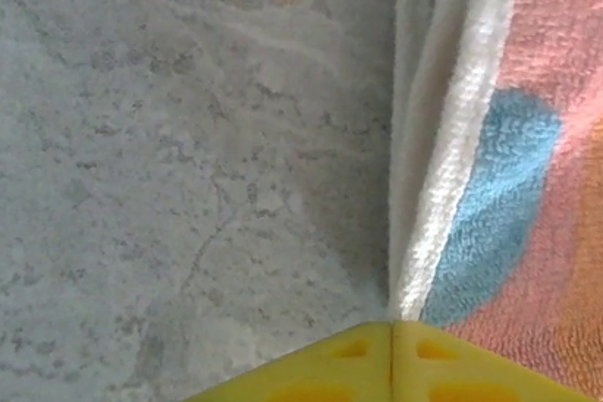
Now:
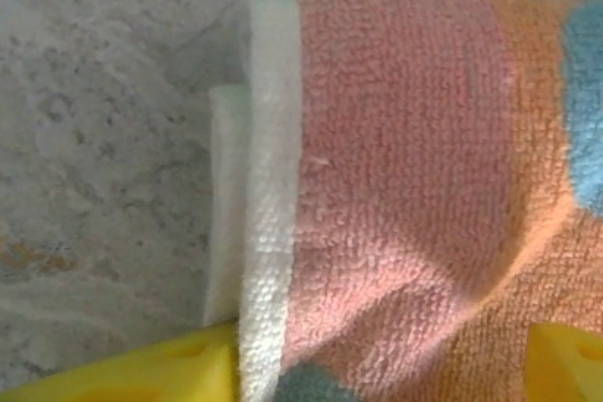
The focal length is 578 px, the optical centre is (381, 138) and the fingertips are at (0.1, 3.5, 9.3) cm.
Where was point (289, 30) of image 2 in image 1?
out of view
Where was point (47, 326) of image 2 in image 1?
[275, 52]
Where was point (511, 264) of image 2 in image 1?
out of view
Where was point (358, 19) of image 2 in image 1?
out of view
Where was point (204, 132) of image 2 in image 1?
out of view
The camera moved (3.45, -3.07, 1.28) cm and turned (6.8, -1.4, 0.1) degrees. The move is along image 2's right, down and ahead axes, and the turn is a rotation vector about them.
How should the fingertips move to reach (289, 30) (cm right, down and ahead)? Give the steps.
Match in image 1: out of view, so can't triangulate
Depth by eye ~ 7.8 cm
Right of the camera = (x - centre x) * depth / focal length = (289 - 381) * 7.8 / 578 = -1.2 cm
Down from the camera = (y - centre y) * depth / focal length = (30 - 138) * 7.8 / 578 = -1.5 cm
From the fingertips = (right, down, depth) - fingertips = (-1.2, -1.5, 7.8) - (0.1, 3.5, 9.3) = (-1.3, -5.0, -1.5) cm
Is that point where the fingertips would close? no
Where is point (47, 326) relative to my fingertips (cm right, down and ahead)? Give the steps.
Match in image 1: (275, 52)
Lens distortion: small
With the camera's turn undone = (275, 52) rotated by (-6.8, 1.4, -0.1) degrees = (290, 122)
Disparity in x = 290 - 47 = 243 px
Pixels from centre = 290 - 381 = -91 px
Depth = (focal length * move right - pixels from centre * move ahead) / disparity = (578 * 3.45 - (-91) * 1.28) / 243 = (1994.1 - (-116.48)) / 243 = 2110.58 / 243 = 8.7 cm
Right of the camera = (x - centre x) * depth / focal length = (47 - 381) * 8.7 / 578 = -5.0 cm
Down from the camera = (y - centre y) * depth / focal length = (326 - 138) * 8.7 / 578 = 2.8 cm
From the fingertips = (right, down, depth) - fingertips = (-5.0, 2.8, 8.7) - (0.1, 3.5, 9.3) = (-5.1, -0.7, -0.6) cm
Is that point where the fingertips would close? no
